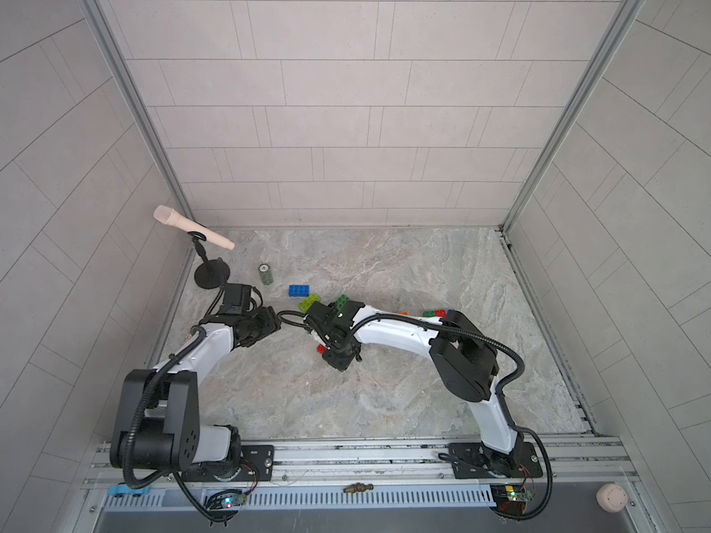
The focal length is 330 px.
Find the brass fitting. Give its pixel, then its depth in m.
(359, 487), 0.697 m
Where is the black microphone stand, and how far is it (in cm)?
(212, 274), 105.9 cm
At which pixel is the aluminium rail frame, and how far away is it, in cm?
(400, 475), 72.8 cm
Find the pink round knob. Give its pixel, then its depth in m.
(612, 497), 0.674 m
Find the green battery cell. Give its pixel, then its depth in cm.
(265, 270), 101.2 cm
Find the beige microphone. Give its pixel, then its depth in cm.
(165, 213), 84.4 cm
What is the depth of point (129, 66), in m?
0.819
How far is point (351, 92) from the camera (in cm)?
87.9
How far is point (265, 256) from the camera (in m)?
1.122
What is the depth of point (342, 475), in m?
0.726
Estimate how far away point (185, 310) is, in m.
0.986
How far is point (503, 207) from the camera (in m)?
1.174
